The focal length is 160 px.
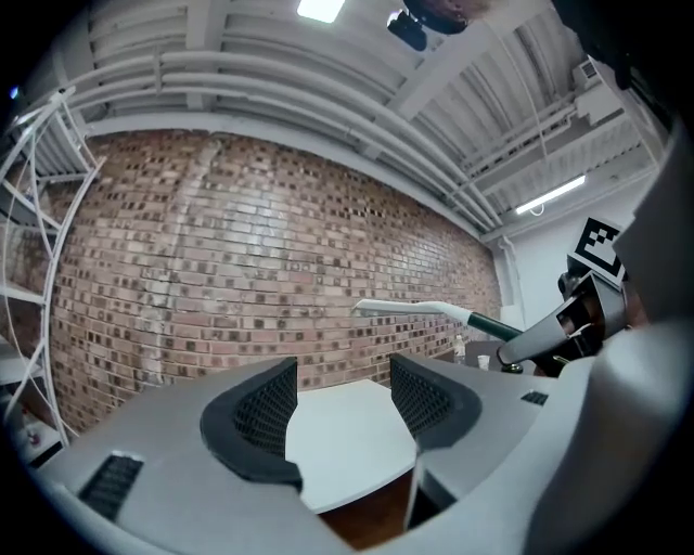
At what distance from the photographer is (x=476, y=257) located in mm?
2327

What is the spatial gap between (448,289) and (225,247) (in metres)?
1.921

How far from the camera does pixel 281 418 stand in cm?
6.9

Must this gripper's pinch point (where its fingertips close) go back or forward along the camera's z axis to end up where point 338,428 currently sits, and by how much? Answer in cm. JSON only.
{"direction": "forward", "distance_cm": 33.1}

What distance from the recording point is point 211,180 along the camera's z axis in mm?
724

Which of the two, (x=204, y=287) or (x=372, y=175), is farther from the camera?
(x=372, y=175)

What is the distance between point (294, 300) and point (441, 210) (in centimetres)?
224.8

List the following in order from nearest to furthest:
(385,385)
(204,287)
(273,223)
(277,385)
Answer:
(277,385)
(204,287)
(273,223)
(385,385)

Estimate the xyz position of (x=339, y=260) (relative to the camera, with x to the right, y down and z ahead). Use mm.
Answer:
(-43, -102, 1016)

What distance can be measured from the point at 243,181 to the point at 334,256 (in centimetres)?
74.3

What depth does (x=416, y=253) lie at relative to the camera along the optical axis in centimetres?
143.3

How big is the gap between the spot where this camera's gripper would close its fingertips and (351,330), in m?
0.870

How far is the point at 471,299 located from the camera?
1.843m

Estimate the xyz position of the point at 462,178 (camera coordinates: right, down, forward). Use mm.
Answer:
(1344, -1150, 1500)

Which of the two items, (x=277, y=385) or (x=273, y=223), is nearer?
(x=277, y=385)

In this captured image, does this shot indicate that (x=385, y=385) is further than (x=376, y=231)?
No

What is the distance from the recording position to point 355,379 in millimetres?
868

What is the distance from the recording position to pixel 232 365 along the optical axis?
605mm

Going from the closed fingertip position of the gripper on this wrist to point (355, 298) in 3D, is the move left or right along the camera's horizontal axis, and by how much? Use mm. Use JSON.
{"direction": "right", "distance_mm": 43}

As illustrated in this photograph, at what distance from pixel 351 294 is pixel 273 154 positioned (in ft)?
3.753

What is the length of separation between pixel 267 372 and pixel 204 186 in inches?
45.32

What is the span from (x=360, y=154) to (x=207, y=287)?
1.727m

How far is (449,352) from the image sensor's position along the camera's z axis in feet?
4.280

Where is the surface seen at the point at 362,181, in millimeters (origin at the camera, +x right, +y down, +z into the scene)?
(141, -847, 1327)

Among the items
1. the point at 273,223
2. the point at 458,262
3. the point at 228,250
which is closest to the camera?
the point at 228,250

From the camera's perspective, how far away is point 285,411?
74 millimetres

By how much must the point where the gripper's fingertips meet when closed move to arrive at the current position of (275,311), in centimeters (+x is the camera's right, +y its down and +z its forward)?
(-35.9, 11.9, 65.5)
